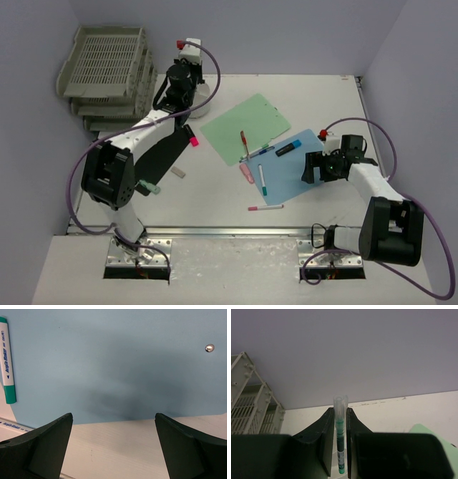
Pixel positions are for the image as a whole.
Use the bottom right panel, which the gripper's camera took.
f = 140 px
### Which sits closer to the camera, pixel <327, 399> or pixel <352, 333>, in this frame? Format: JSON
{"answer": "pixel <352, 333>"}

### How far is pixel <271, 337> from where the picture was taken, in millimeters? A rough figure will do. Format: JSON
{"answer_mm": 324}

### From the camera's point of view, is pixel <440, 396> more than 1000 millimetres away? Format: JSON
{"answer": false}

